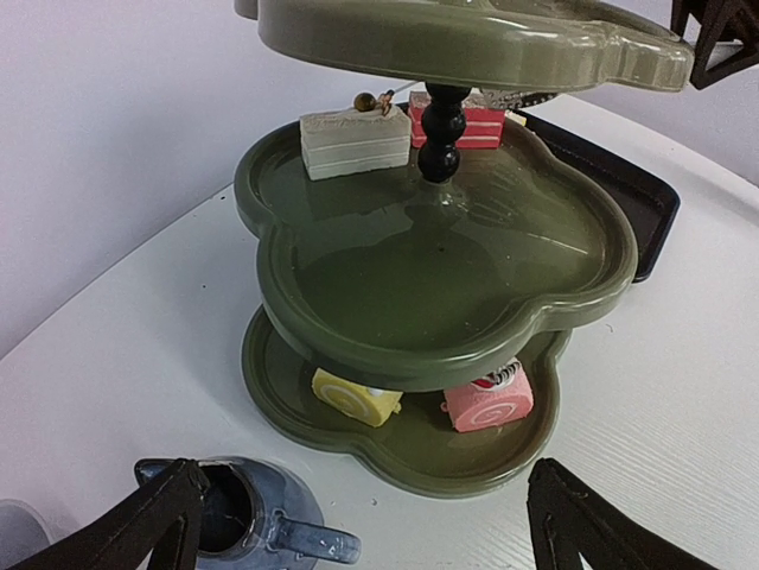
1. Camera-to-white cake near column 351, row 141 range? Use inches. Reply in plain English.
The depth is 9.6 in.
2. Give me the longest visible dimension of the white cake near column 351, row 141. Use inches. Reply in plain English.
Roughly 2.7 in at its longest.
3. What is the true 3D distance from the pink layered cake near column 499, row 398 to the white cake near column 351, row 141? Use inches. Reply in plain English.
Just about 7.3 in.
